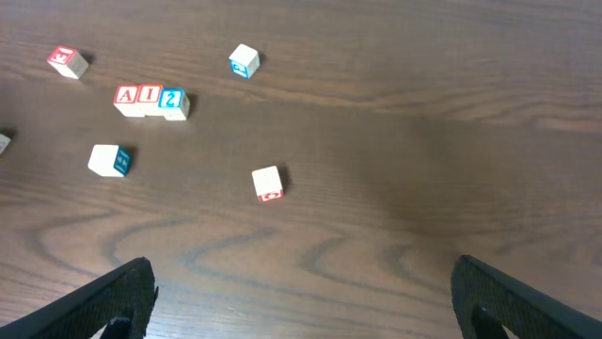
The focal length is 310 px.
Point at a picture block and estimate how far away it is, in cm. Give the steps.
Position in the image: (109, 161)
Edge pixels: (108, 176), (110, 145)
Apparent span = √((110 - 108)² + (176 - 145)²) = 31 px
Physical span ≈ 3.9 cm
Depth = focal length · physical span / apparent span = 310 · 3.9 / 31 = 39.0 cm
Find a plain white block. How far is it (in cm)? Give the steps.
Position in the image: (266, 177)
Edge pixels: (264, 169), (271, 199)
Apparent span = √((271 - 264)² + (199 - 169)²) = 31 px
Physical span ≈ 3.7 cm
Depth = focal length · physical span / apparent span = 310 · 3.7 / 31 = 37.0 cm
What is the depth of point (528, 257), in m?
0.35
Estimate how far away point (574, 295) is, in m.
0.33
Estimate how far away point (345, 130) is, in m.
0.41
